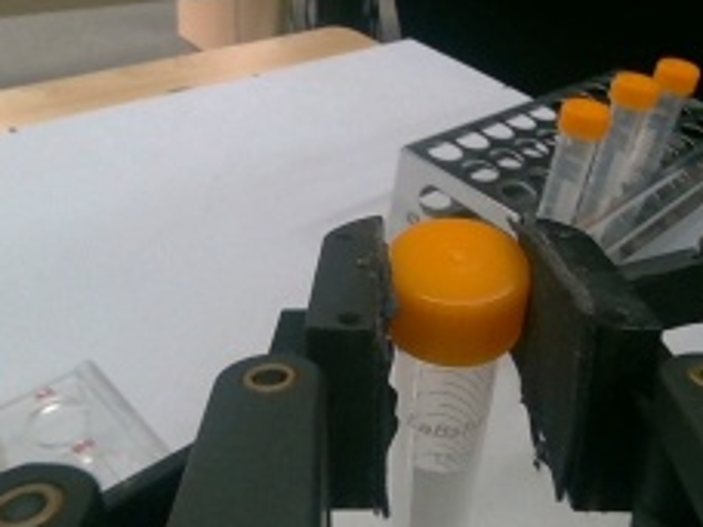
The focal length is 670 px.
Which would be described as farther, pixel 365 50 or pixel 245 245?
pixel 365 50

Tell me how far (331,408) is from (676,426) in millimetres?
38

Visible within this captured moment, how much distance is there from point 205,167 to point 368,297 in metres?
0.38

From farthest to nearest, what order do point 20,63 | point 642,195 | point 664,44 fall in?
point 20,63 → point 664,44 → point 642,195

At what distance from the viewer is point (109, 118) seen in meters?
0.48

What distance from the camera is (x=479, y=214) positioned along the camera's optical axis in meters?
0.35

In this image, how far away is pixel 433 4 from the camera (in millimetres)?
1483

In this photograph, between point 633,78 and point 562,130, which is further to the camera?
point 633,78

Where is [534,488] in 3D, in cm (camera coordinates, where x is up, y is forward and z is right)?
(-9.6, 28.2, 7.9)

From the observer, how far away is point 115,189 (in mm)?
417

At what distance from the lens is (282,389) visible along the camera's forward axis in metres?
0.07

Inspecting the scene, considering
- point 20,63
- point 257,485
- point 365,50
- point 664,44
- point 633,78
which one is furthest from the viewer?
point 20,63

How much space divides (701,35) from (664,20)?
6.8 centimetres

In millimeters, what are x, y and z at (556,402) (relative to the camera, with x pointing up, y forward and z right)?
(-18, 87, 27)

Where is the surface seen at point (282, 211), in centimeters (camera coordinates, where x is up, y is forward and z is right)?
(3.3, 42.1, -4.3)

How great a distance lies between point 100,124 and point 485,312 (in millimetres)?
440

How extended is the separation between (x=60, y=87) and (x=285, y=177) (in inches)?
9.25

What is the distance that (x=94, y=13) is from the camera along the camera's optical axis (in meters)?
2.41

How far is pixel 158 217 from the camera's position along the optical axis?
0.40m

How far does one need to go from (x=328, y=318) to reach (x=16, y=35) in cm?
248.3

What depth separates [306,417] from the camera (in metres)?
0.07

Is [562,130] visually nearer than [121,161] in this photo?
Yes

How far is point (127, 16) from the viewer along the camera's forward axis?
7.996ft
